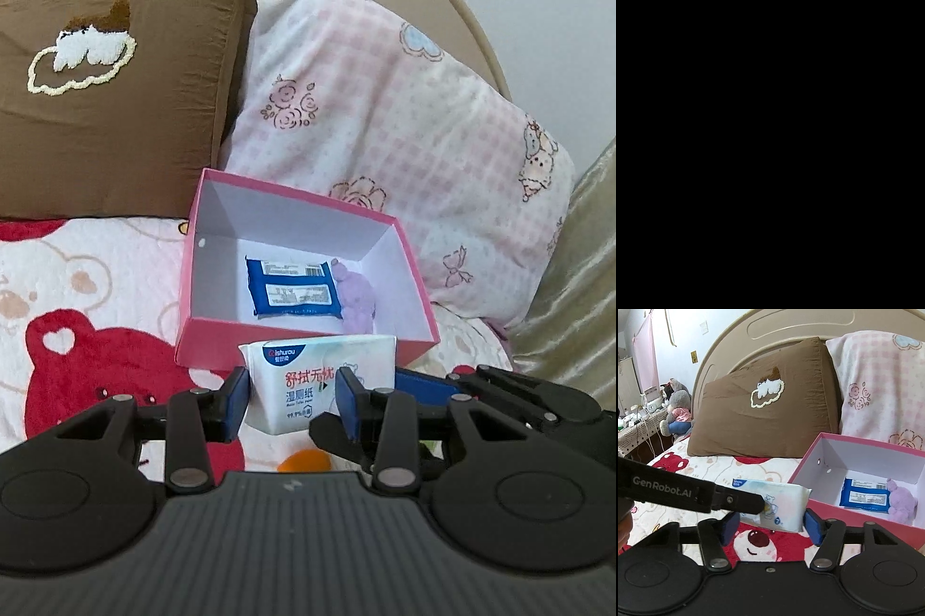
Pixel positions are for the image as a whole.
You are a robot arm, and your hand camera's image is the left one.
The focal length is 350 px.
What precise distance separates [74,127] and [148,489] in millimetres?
424

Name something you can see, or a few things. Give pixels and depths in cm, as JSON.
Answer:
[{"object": "lilac plush toy", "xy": [357, 296], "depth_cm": 45.0}, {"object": "blue flat packet", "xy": [294, 287], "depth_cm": 45.5}]

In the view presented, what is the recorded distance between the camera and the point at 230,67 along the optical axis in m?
0.37

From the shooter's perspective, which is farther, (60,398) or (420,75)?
(420,75)

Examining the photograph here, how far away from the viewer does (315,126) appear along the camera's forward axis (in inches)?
16.18

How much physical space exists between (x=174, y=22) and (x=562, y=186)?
667mm

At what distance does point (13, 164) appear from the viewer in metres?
0.29

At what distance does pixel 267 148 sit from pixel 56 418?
40.5 cm

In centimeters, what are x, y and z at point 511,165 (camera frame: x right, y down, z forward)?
(33.4, -22.6, 47.3)

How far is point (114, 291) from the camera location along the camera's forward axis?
36.3cm

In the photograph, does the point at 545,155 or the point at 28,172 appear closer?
the point at 28,172

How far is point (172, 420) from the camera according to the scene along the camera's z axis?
8.4 cm

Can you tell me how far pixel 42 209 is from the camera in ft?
1.12

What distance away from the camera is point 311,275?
473 mm

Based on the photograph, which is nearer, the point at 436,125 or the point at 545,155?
the point at 436,125

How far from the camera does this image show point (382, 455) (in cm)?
6.8

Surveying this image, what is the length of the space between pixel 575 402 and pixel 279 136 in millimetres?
427

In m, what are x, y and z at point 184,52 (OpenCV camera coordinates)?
(-0.139, -0.295, 0.312)
